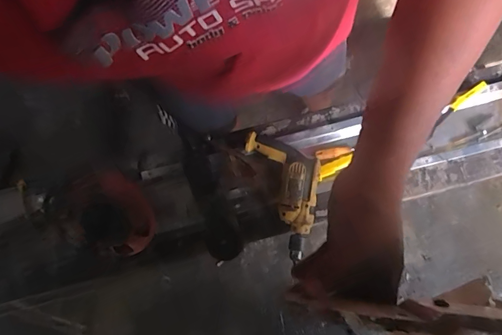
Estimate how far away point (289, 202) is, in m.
0.85
